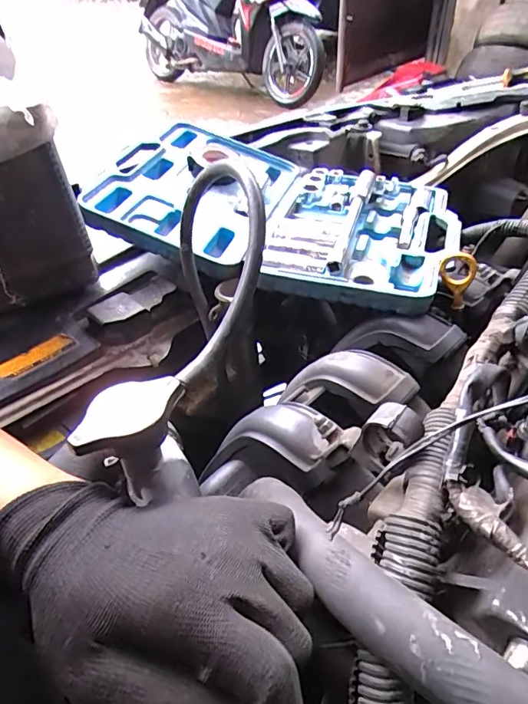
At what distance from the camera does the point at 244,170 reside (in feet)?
1.109

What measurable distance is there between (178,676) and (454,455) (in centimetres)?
17.1

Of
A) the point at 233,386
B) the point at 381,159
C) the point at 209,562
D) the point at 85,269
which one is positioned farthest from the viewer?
the point at 381,159

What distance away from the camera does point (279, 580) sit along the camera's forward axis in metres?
0.217

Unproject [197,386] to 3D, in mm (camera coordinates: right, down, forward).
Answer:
(-70, 37, 508)

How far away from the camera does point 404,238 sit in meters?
0.500

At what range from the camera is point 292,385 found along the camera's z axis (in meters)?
0.431

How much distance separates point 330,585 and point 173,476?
10.8 cm

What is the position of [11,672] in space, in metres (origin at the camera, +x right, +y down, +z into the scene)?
(-0.193, 0.245, 0.370)

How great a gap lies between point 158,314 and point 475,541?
340 mm

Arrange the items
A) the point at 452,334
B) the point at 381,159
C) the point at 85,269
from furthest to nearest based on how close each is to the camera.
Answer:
1. the point at 381,159
2. the point at 85,269
3. the point at 452,334

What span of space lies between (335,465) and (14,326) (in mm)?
330

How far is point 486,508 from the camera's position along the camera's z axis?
24.8 cm

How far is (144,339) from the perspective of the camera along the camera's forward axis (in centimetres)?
47.3

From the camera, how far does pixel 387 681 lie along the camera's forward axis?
21.8 centimetres

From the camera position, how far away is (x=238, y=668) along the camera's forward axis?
0.177 m

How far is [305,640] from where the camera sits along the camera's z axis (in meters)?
0.204

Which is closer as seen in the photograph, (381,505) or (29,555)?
(29,555)

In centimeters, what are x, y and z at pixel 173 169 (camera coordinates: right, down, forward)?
(-10.7, -21.6, 57.2)

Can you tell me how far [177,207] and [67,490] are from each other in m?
0.367

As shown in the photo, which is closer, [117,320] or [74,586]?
[74,586]

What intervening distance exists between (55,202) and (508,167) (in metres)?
0.574

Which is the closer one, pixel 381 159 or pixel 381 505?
pixel 381 505
